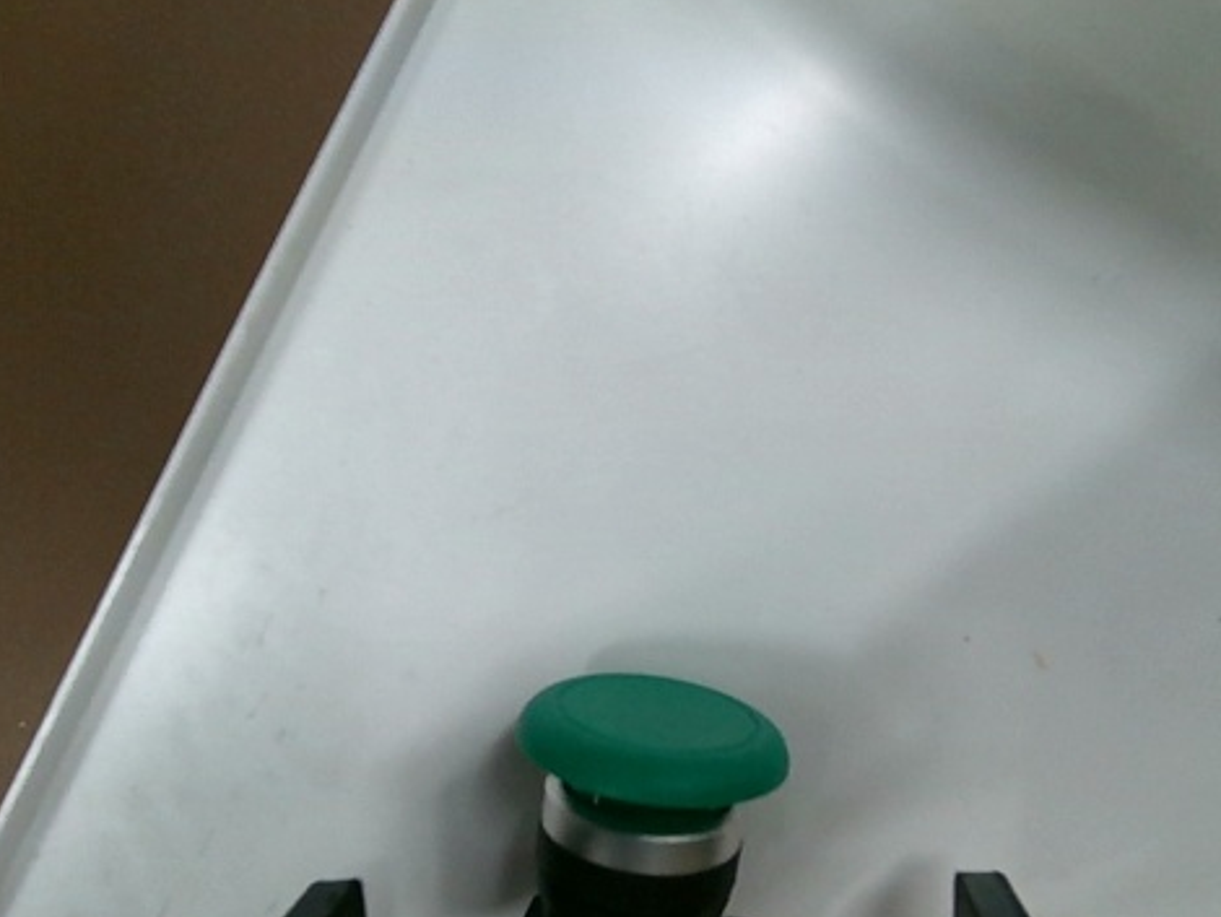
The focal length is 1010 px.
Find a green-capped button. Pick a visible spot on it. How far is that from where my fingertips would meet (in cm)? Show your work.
Where the fingertips would meet: at (662, 900), depth ≈ 16.4 cm
Green-capped button: at (637, 739), depth ≈ 14.9 cm
Forward = object depth − fingertip depth = 14.9 − 16.4 = -1.5 cm
Right of the fingertips ≈ -0.3 cm
Down from the fingertips ≈ -2.9 cm
Distance = √(forward² + right² + down²) = √((-1.5)² + (-0.3)² + (-2.9)²) = 3.3 cm
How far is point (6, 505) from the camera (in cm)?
18.5
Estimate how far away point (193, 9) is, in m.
0.175
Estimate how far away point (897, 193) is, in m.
0.172
